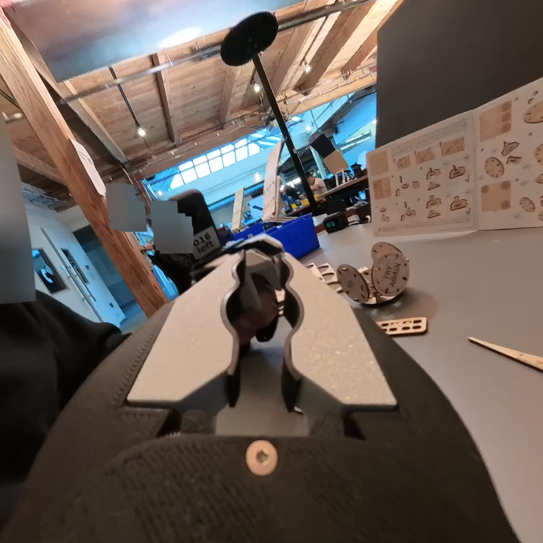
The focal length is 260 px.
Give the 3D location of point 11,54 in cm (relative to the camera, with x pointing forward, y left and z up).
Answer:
(166.5, 167.1, 138.2)

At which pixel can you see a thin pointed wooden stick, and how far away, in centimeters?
(521, 358), 17.2 centimeters

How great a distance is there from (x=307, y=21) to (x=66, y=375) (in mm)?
5013

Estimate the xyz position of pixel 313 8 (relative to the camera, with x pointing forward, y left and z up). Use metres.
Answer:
(4.027, -0.614, 3.903)

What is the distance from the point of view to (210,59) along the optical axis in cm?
413.3

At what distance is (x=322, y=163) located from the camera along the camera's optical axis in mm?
4713

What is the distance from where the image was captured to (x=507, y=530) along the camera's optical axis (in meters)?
0.045

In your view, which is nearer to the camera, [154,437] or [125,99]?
[154,437]

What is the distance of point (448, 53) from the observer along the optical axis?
1.427 ft

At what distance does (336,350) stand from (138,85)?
515.7cm

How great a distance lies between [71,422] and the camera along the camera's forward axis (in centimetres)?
5.7

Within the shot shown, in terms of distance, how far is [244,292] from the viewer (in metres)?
0.239

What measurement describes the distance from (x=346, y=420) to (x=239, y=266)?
0.076m

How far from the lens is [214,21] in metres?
2.403

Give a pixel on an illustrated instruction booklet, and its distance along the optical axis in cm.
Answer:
(471, 175), 39.5 cm

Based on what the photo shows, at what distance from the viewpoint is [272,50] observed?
15.630 ft

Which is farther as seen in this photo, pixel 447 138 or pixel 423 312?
pixel 447 138

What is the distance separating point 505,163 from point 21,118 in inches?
184.66

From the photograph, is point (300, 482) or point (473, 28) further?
point (473, 28)
